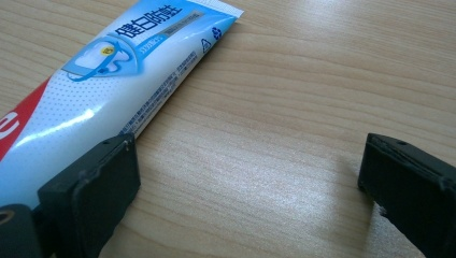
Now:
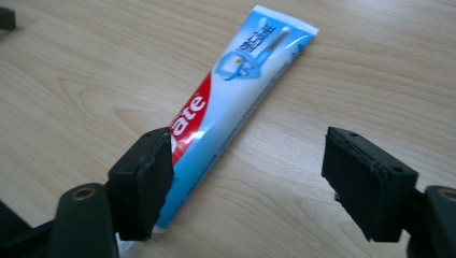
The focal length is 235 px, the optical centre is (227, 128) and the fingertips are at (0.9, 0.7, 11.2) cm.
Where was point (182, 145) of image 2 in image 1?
out of view
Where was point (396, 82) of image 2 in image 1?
[354, 76]
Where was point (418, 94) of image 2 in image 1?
[386, 90]
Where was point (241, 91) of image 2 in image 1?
[101, 99]
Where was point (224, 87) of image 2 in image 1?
[68, 93]
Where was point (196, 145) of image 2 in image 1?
out of view
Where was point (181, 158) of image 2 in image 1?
out of view
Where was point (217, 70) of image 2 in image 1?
[66, 66]
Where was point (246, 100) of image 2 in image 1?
[115, 114]
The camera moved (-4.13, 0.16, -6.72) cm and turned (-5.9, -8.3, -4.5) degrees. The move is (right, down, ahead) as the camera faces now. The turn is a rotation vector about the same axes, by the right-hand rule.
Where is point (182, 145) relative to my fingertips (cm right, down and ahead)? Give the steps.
Match in image 1: out of view, so can't triangulate
Depth by eye: about 14.0 cm
Right of the camera = (x - centre x) * depth / focal length = (182 - 227) * 14.0 / 235 = -2.7 cm
Down from the camera = (y - centre y) * depth / focal length = (145 - 128) * 14.0 / 235 = 1.0 cm
Offset = (right, down, depth) - fingertips = (-2.7, 1.0, 14.0) - (0.9, 0.7, 11.2) = (-3.6, 0.3, 2.8) cm
Between the fingers? no
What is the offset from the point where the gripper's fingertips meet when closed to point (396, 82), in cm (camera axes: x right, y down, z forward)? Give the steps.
Match in image 1: (354, 76)
Lens distortion: small
Without the rotation = (354, 76) rotated by (5.9, 8.3, 4.5) degrees = (412, 56)
Disparity in y = 56 - 82 = -26 px
Pixels from centre = 56 - 128 = -72 px
Depth = (focal length * move down - pixels from centre * move ahead) / disparity = (235 * 0.16 - (-72) * (-6.72)) / (-26) = (37.6 - 483.84) / (-26) = -446.24 / (-26) = 17.2 cm
Right of the camera = (x - centre x) * depth / focal length = (396 - 227) * 17.2 / 235 = 12.4 cm
Down from the camera = (y - centre y) * depth / focal length = (82 - 128) * 17.2 / 235 = -3.4 cm
Offset = (right, down, depth) - fingertips = (12.4, -3.4, 17.2) - (0.9, 0.7, 11.2) = (11.5, -4.1, 6.0) cm
Between the fingers? no
